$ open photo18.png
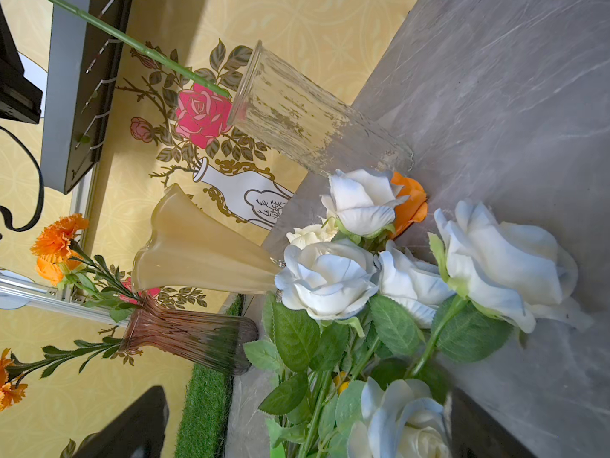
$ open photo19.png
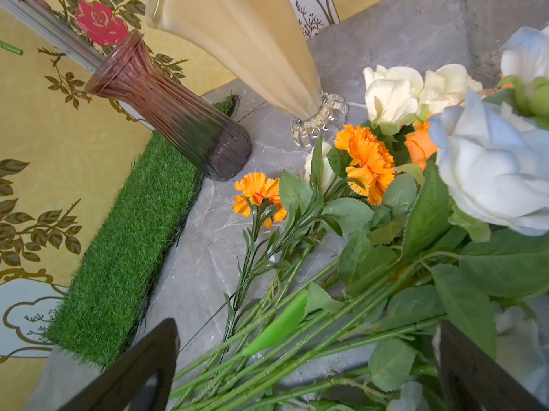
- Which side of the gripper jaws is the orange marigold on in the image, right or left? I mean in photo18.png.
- Left.
